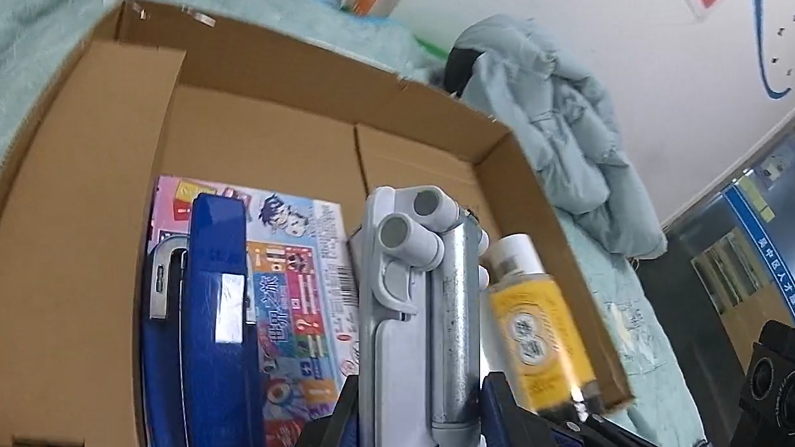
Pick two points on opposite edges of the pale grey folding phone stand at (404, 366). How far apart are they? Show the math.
Physical size ≈ 3.6 cm
Edges: (360, 368), (480, 363)
Size in the image = √((480 - 360)² + (368 - 363)²) = 120 px
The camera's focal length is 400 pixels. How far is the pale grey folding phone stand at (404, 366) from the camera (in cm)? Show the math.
Depth = focal length × physical size / size in the image = 400 × 3.6 / 120 = 12.0 cm
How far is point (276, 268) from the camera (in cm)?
21.9
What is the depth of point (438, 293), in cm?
12.0
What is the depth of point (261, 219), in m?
0.229
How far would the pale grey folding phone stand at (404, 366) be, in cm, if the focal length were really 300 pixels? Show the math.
Depth = focal length × physical size / size in the image = 300 × 3.6 / 120 = 9.0 cm
